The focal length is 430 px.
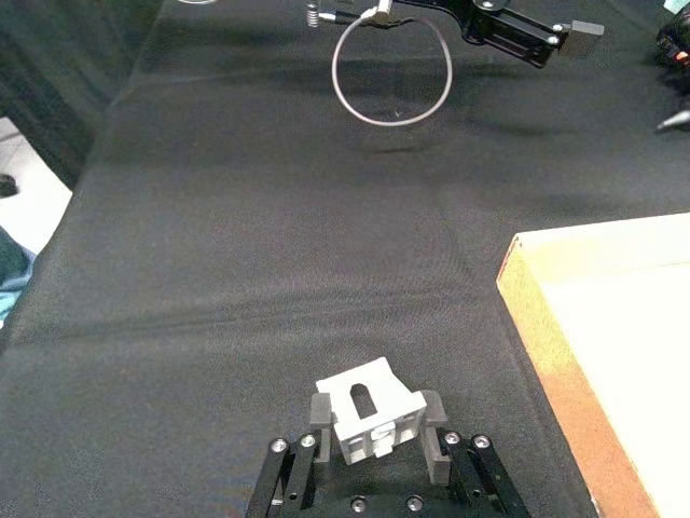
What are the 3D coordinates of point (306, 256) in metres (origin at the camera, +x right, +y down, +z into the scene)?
(-0.023, -0.002, 0.256)

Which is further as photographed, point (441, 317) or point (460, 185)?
point (460, 185)

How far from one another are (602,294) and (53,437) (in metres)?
0.287

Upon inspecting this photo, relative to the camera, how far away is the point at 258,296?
0.782ft

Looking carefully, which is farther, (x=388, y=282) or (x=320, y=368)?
(x=388, y=282)

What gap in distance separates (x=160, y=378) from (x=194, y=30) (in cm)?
38.9

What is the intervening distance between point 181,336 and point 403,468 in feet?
0.420

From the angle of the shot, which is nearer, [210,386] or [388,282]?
[210,386]

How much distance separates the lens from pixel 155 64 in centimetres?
40.2

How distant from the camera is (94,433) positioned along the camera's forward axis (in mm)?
191

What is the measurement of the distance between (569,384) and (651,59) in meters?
0.397

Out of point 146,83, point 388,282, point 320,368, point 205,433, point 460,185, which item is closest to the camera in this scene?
point 205,433

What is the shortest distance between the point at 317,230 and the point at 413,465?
14.6cm

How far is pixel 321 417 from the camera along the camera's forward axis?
0.144 metres

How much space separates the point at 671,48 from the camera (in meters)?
0.382

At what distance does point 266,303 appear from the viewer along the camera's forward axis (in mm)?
235

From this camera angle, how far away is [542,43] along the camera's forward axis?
0.792 feet

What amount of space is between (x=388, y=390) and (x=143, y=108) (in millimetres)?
324

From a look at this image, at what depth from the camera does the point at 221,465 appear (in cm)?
18.2

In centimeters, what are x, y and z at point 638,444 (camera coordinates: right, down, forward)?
(13.3, 8.3, 18.9)

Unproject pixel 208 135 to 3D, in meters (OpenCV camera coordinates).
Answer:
(-0.106, -0.098, 0.332)

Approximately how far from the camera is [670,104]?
14.30 inches

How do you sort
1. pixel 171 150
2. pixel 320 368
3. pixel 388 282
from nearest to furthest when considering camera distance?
pixel 320 368 < pixel 388 282 < pixel 171 150
